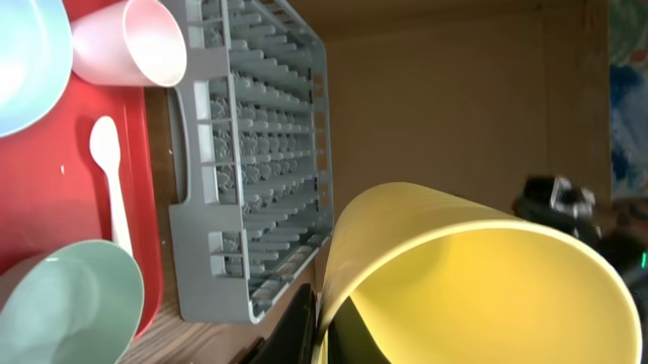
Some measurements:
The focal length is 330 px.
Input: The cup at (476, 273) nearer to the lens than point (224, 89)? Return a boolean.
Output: true
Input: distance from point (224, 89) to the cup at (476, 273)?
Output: roughly 13.8 inches
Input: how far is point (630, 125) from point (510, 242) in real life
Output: That's roughly 100.1 inches.
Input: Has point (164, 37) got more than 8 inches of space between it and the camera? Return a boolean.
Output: true
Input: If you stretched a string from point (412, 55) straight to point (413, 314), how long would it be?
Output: approx 35.6 inches
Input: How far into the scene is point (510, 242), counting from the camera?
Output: Its depth is about 4.2 inches.
